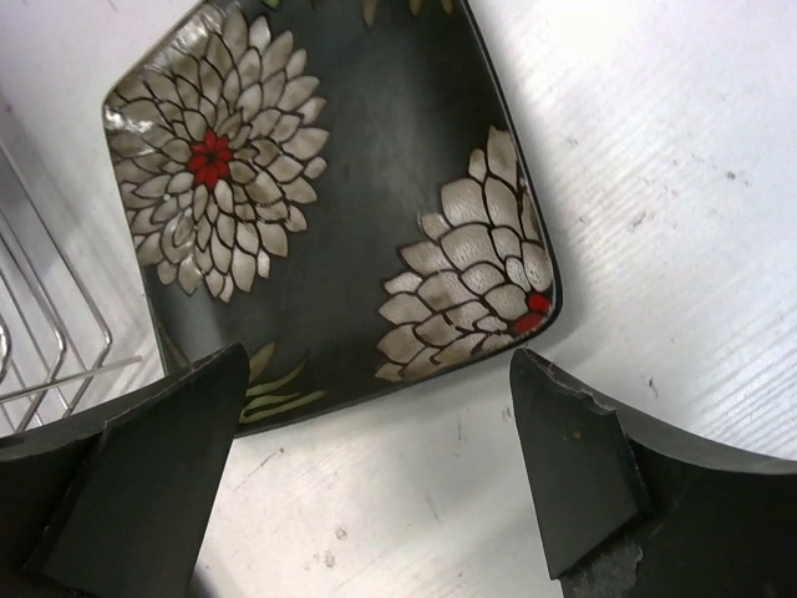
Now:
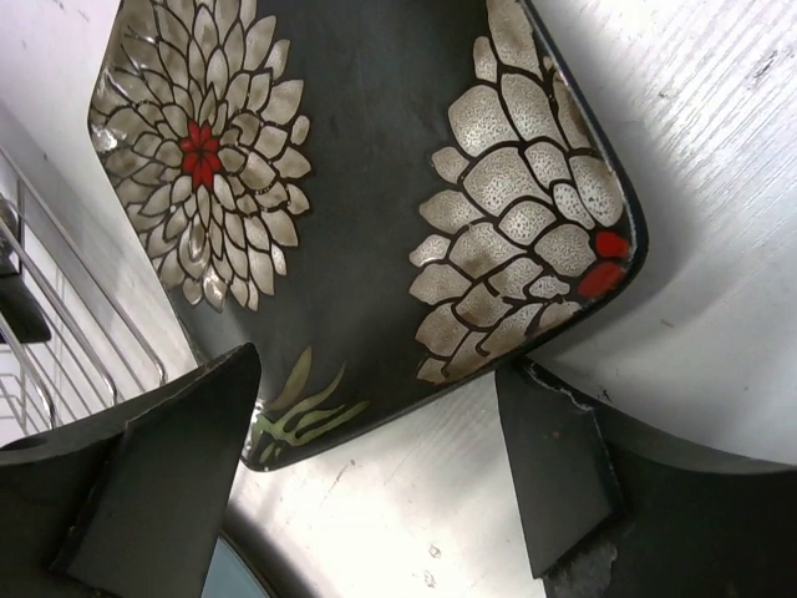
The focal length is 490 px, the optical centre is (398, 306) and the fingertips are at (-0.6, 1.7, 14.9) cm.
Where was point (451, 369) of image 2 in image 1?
[407, 371]
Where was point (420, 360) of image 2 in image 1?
[379, 363]
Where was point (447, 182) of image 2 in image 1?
[429, 238]
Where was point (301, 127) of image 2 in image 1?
[317, 166]
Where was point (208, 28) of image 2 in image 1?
[253, 66]
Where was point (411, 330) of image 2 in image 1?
[374, 340]
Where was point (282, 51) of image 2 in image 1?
[316, 105]
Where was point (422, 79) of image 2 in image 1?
[428, 162]
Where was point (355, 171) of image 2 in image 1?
[356, 210]
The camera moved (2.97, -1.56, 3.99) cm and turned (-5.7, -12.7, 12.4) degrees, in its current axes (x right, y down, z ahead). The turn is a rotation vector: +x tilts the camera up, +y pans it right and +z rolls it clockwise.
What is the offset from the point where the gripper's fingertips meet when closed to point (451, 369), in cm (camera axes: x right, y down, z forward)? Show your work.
In image 1: (407, 371)
Lens distortion: small
With the camera's turn undone = (407, 371) rotated by (5.7, 12.7, -12.4) degrees = (526, 308)
Parallax in x = 526 - 451 = 75 px
Pixels from centre = 526 - 398 = 128 px
Depth = (focal length * move right - pixels from centre * move ahead) / parallax = (490 * 2.97 - 128 * 3.99) / 75 = (1455.3 - 510.72) / 75 = 944.58 / 75 = 12.6 cm
Right of the camera = (x - centre x) * depth / focal length = (451 - 398) * 12.6 / 490 = 1.4 cm
Down from the camera = (y - centre y) * depth / focal length = (369 - 306) * 12.6 / 490 = 1.6 cm
From the fingertips = (right, down, depth) - fingertips = (1.4, 1.6, 12.6) - (-0.6, 1.7, 14.9) = (2.0, -0.1, -2.3) cm
Would closing now pinch that exact spot? maybe
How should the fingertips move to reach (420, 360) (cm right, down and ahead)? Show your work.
In image 1: (379, 363)
Lens distortion: small
With the camera's turn undone = (379, 363) rotated by (5.7, 12.7, -12.4) degrees = (495, 306)
Parallax in x = 495 - 420 = 75 px
Pixels from centre = 495 - 398 = 97 px
Depth = (focal length * move right - pixels from centre * move ahead) / parallax = (490 * 2.97 - 97 * 3.99) / 75 = (1455.3 - 387.03) / 75 = 1068.27 / 75 = 14.2 cm
Right of the camera = (x - centre x) * depth / focal length = (420 - 398) * 14.2 / 490 = 0.6 cm
Down from the camera = (y - centre y) * depth / focal length = (360 - 306) * 14.2 / 490 = 1.6 cm
From the fingertips = (right, down, depth) - fingertips = (0.6, 1.6, 14.2) - (-0.6, 1.7, 14.9) = (1.2, -0.1, -0.7) cm
Would closing now pinch that exact spot? yes
